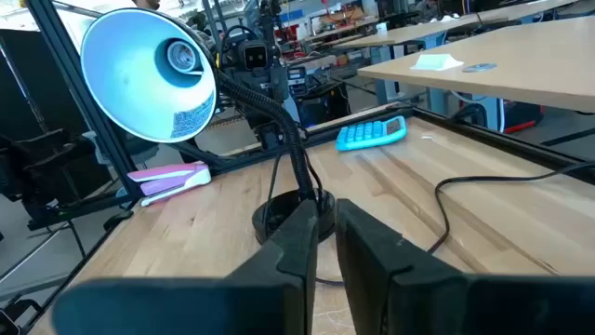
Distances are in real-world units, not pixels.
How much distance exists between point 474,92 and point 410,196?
37.5 cm

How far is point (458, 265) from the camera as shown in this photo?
29.8cm

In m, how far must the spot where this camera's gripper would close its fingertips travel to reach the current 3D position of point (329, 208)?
0.310

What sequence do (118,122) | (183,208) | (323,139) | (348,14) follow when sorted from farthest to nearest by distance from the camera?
(348,14) → (323,139) → (183,208) → (118,122)

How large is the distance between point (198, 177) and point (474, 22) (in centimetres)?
220.9

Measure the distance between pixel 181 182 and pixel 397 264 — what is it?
2.291 feet

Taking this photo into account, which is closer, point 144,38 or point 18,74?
point 144,38

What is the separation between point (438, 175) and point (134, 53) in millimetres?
446

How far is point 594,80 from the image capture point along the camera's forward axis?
47.4 cm

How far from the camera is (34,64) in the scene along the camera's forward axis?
268.7 centimetres

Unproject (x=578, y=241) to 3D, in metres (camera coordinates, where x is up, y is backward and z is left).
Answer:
(-0.073, -0.286, -0.270)

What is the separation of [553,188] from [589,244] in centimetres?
10.4

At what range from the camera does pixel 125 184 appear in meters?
0.731

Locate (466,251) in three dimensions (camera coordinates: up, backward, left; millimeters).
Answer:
(-90, -311, -176)

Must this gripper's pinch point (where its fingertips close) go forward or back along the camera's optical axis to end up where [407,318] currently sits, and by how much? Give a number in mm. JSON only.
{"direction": "back", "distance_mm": 54}

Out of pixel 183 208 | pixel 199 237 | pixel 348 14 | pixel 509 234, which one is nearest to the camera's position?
pixel 509 234

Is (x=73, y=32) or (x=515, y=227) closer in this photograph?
(x=515, y=227)

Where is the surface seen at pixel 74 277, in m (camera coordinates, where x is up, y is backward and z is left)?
(-0.182, -0.482, 0.360)

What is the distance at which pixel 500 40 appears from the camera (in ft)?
3.411

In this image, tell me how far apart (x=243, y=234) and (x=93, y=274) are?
0.253 metres

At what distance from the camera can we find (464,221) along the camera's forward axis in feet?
1.159

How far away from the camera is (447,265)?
0.209 ft

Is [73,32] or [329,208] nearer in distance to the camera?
[329,208]

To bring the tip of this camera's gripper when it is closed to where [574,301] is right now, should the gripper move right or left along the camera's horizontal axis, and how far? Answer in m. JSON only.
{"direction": "right", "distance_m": 0.022}

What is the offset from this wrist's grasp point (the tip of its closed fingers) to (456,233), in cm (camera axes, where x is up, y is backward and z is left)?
(-5.9, -23.2, -17.1)

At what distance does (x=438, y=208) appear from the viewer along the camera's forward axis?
0.391 m

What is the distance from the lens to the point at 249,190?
0.615 metres
